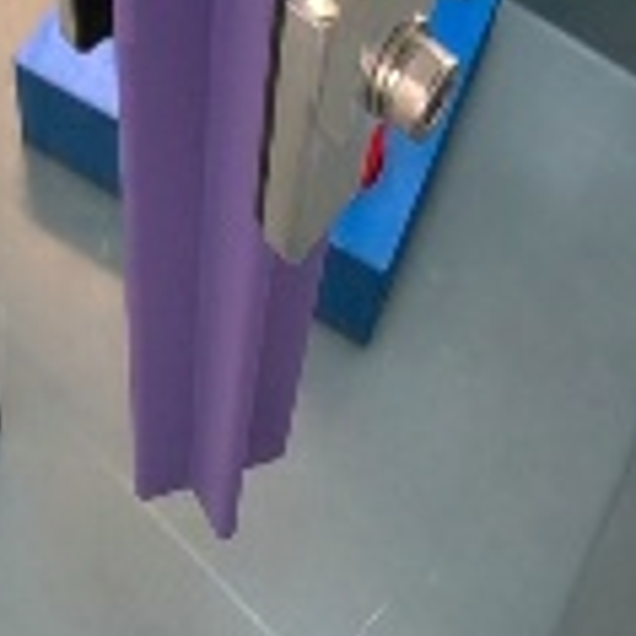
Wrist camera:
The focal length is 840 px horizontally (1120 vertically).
the surface at (94, 541) camera range:
39 centimeters
further back: the surface at (159, 56) or the surface at (40, 385):
the surface at (40, 385)
camera range to the surface at (606, 272):
52 centimeters
distance from the surface at (159, 56) to the surface at (606, 272):
43 centimeters
lens-to-surface at (185, 45) distance:
13 centimeters
depth to the surface at (110, 78):
46 centimeters
the surface at (336, 487) depth from viewpoint:
43 centimeters
